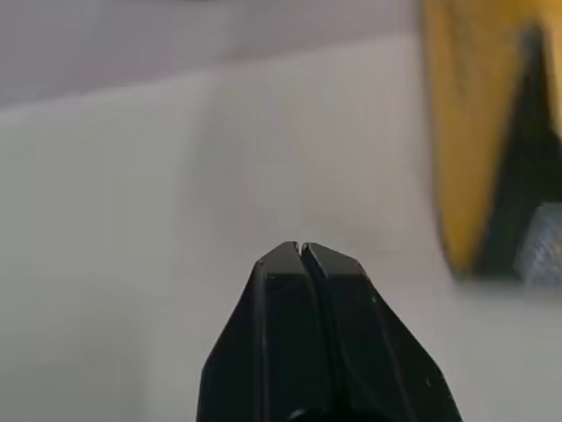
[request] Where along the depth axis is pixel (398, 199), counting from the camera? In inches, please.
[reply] Maybe 7 in.
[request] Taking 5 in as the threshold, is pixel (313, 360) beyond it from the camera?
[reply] no
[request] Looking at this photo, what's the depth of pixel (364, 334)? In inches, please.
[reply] Approximately 3 in.
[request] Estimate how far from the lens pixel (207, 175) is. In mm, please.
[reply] Roughly 179 mm from the viewpoint.
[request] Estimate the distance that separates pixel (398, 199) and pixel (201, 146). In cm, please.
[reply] It comes to 7 cm.
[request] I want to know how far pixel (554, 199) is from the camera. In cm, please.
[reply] It's 11 cm away.
